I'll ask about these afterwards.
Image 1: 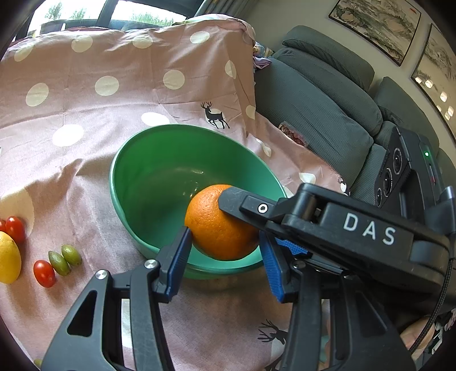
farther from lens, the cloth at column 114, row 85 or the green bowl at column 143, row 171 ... The cloth.
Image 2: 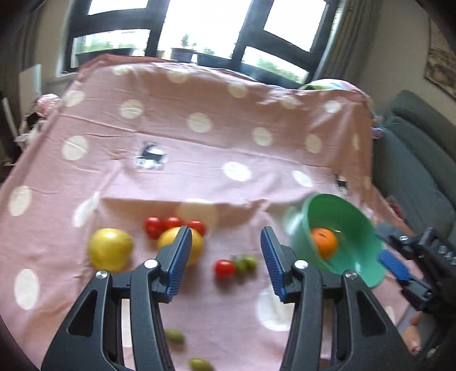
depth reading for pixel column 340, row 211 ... 29.8 centimeters.
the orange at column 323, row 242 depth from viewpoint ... 23.3 centimeters.
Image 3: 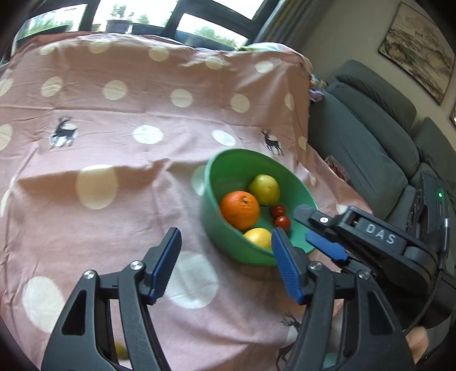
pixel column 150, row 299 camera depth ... 6.0 centimeters.
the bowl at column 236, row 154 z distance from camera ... 28.4 centimeters.
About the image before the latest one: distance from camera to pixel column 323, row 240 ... 23.5 centimeters.
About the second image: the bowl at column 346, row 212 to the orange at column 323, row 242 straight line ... 11.3 centimeters.
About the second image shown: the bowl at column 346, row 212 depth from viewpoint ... 29.3 centimeters.
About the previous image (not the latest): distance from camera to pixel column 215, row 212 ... 26.6 centimeters.
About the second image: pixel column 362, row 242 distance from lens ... 26.7 centimeters.
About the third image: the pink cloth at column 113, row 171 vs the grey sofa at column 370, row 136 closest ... The pink cloth.
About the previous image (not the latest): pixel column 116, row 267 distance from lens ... 15.2 centimeters.
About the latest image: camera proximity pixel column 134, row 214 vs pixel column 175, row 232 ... Pixel column 175, row 232.
